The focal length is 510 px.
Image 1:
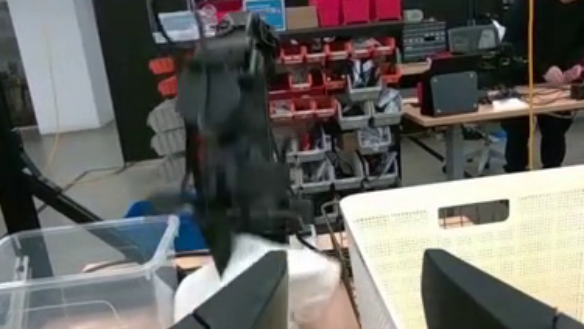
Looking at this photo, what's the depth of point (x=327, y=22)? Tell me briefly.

Point (x=327, y=22) has a depth from the camera of 2.49 m.

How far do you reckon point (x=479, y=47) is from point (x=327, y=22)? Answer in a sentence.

The direct distance between point (x=479, y=47) and point (x=327, y=22) works out to 1.48 m.

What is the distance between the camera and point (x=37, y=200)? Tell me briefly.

From the lens, point (x=37, y=200) is about 0.77 m away.

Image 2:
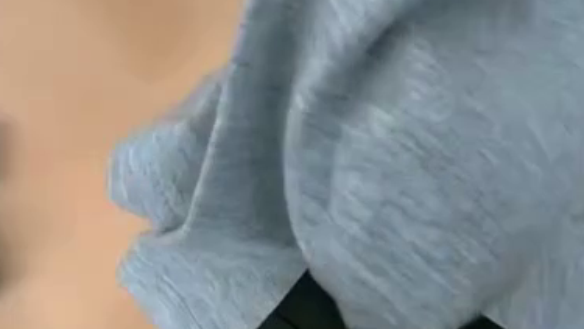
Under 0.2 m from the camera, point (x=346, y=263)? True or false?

true

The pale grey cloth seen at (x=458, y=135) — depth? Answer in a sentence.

The pale grey cloth seen at (x=458, y=135) appears at a camera distance of 0.08 m.

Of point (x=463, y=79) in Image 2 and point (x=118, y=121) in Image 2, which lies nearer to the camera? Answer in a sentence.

Looking at point (x=463, y=79) in Image 2 and point (x=118, y=121) in Image 2, what sits nearer the lens is point (x=463, y=79) in Image 2.

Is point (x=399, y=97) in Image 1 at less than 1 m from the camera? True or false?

false

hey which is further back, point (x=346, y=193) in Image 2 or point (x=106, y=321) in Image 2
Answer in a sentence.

Ranking point (x=346, y=193) in Image 2 and point (x=106, y=321) in Image 2 by depth, the farther comes out as point (x=106, y=321) in Image 2.

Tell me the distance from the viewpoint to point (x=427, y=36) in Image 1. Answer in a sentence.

The estimated depth of point (x=427, y=36) in Image 1 from the camera is 4.87 m.

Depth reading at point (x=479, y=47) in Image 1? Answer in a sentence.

The range from the camera to point (x=479, y=47) in Image 1 is 3.46 m.

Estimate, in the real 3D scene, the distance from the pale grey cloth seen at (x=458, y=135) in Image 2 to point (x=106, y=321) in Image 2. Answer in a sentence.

Measured in 3D, the distance from the pale grey cloth seen at (x=458, y=135) in Image 2 to point (x=106, y=321) in Image 2 is 0.27 m.

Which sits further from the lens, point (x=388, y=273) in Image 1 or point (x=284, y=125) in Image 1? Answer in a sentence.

Checking point (x=284, y=125) in Image 1 against point (x=388, y=273) in Image 1, the farther from the camera turns out to be point (x=284, y=125) in Image 1.

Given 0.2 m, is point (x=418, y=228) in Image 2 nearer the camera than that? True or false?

true

